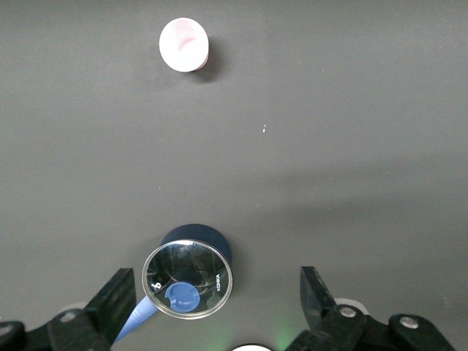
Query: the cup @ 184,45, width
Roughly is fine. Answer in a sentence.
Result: A grasp on the cup @ 184,45 requires a jaw opening of about 0.08m.
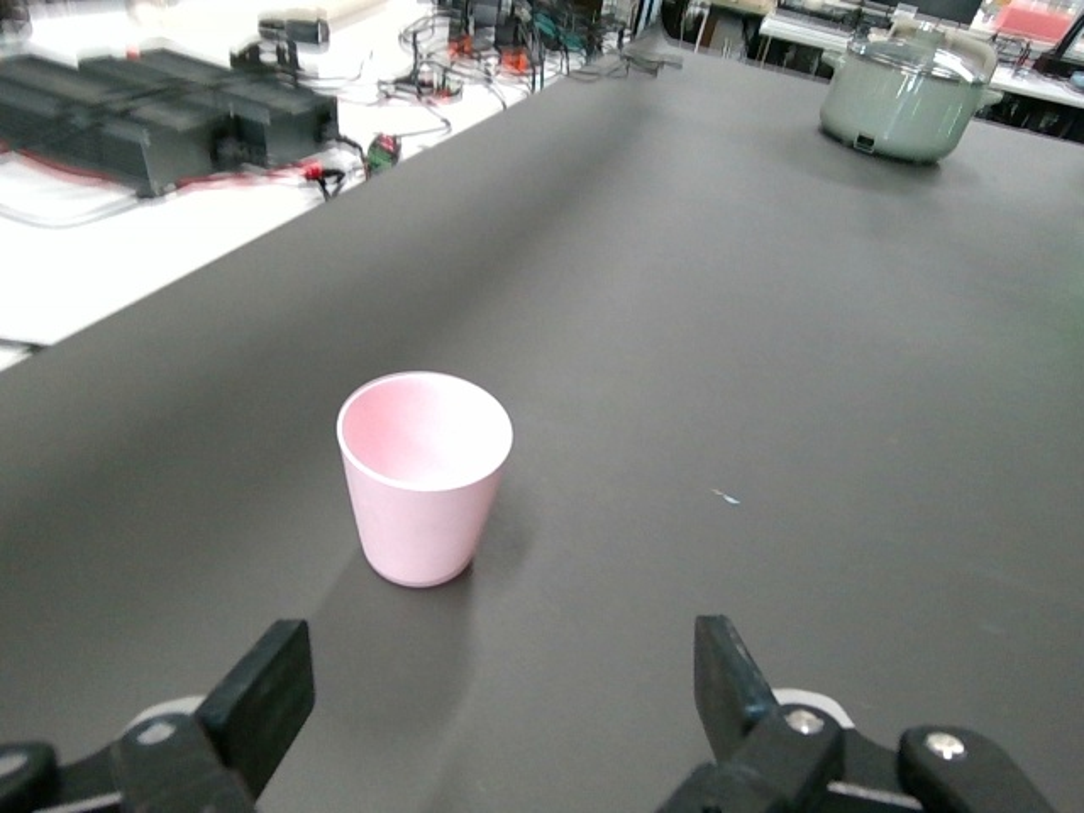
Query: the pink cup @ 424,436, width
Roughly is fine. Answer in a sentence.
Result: A grasp on the pink cup @ 424,436 requires a jaw opening of about 0.07m.
